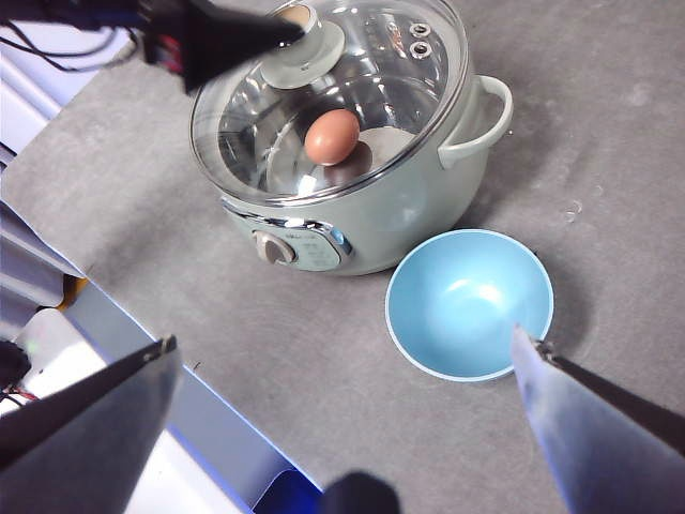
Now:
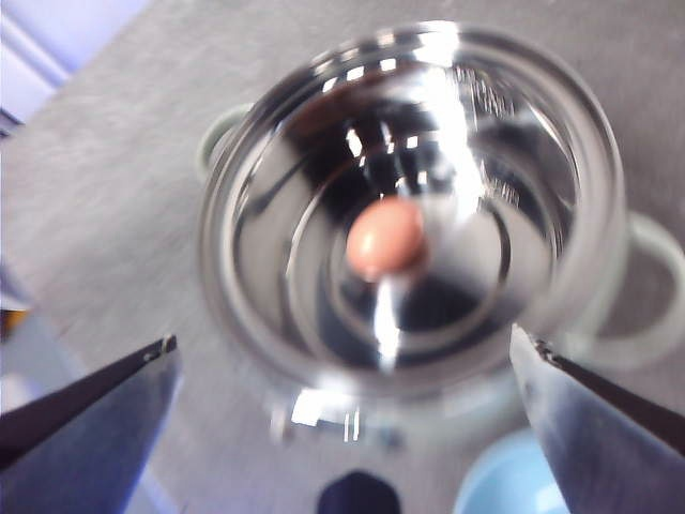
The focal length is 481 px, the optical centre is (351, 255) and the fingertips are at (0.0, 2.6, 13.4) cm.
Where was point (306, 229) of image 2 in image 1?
[281, 145]
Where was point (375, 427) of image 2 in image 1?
[327, 225]
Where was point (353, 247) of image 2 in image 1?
[312, 142]
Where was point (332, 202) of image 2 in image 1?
[299, 128]
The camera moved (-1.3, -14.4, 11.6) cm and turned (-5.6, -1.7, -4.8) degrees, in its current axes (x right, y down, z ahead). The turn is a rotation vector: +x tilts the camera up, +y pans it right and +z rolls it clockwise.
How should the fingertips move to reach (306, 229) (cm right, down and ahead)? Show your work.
In image 1: (281, 145)
Lens distortion: small
Without the rotation = (281, 145) rotated by (5.6, 1.7, 4.8) degrees = (305, 90)
Shift in y = 90 - 229 = -139 px
Pixels from centre = 90 - 255 = -165 px
Depth = (focal length * move down - pixels from centre * move ahead) / shift = (481 * (-14.4) - (-165) * 11.6) / (-139) = (-6926.4 - (-1914)) / (-139) = -5012.4 / (-139) = 36.1 cm
Right of the camera = (x - centre x) * depth / focal length = (306 - 351) * 36.1 / 481 = -3.4 cm
Down from the camera = (y - centre y) * depth / focal length = (229 - 255) * 36.1 / 481 = -2.0 cm
Offset = (right, down, depth) - fingertips = (-3.4, -2.0, 36.1) - (0.0, 2.6, 13.4) = (-3.4, -4.6, 22.7) cm
If I closed now, would that point be between the fingertips? no
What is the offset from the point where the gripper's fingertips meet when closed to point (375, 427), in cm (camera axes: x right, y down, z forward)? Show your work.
In image 1: (327, 225)
Lens distortion: small
Without the rotation = (327, 225) rotated by (5.6, 1.7, 4.8) degrees = (346, 176)
Shift in y = 176 - 427 = -251 px
Pixels from centre = 176 - 255 = -79 px
Depth = (focal length * move down - pixels from centre * move ahead) / shift = (481 * (-14.4) - (-79) * 11.6) / (-251) = (-6926.4 - (-916.4)) / (-251) = -6010 / (-251) = 23.9 cm
Right of the camera = (x - centre x) * depth / focal length = (375 - 351) * 23.9 / 481 = 1.2 cm
Down from the camera = (y - centre y) * depth / focal length = (427 - 255) * 23.9 / 481 = 8.5 cm
Offset = (right, down, depth) - fingertips = (1.2, 8.5, 23.9) - (0.0, 2.6, 13.4) = (1.2, 5.9, 10.5) cm
If I closed now, would that point be between the fingertips? no
